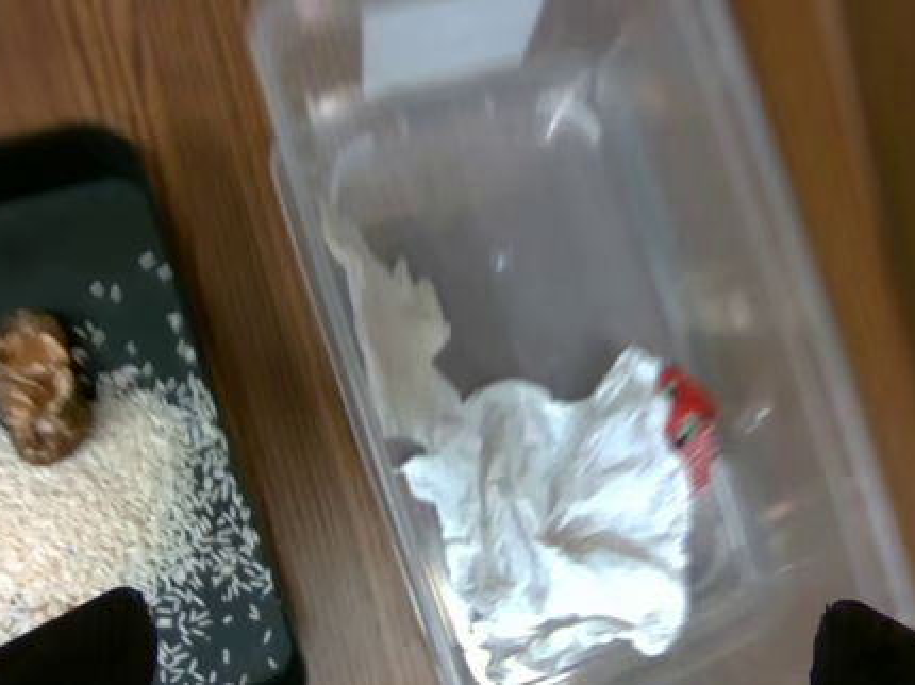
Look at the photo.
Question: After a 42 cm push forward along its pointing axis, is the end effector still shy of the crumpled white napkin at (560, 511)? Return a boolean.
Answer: False

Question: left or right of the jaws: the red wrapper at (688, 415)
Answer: Right

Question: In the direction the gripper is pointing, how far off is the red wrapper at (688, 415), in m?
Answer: 0.212 m

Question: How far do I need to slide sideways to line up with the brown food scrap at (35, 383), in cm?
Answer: Left by 19.5 cm

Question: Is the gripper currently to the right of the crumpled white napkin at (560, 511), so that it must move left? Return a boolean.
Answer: False

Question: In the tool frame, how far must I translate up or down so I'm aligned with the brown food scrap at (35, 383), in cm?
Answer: Down by 5.8 cm

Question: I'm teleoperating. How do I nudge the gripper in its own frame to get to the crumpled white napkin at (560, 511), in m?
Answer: Right by 0.034 m, then down by 0.123 m, then forward by 0.193 m

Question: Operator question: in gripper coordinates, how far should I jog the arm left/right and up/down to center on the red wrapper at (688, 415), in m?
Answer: Right by 0.093 m, then down by 0.082 m

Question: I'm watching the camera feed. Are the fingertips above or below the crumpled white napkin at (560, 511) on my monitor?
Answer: Below

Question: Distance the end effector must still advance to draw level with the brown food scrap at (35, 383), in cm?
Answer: 19.5 cm

